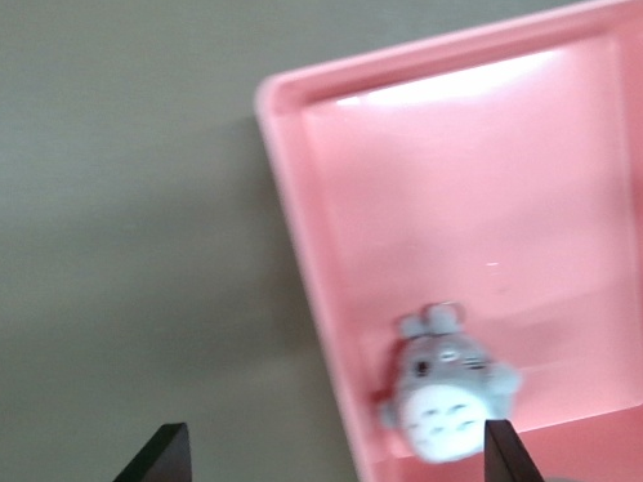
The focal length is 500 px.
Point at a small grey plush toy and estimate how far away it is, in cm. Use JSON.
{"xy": [451, 388], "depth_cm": 33.0}
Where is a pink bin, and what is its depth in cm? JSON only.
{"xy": [537, 169], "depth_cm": 35.9}
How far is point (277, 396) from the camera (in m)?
0.403
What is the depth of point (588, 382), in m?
0.407
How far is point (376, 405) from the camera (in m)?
0.392
